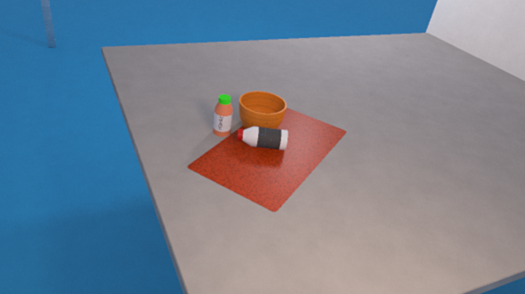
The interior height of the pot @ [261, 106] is 6.8 cm.
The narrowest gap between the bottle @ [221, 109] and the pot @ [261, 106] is 2.8 cm.
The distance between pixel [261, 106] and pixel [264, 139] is 17.7 cm.
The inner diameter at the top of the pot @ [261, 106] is 11.7 cm.
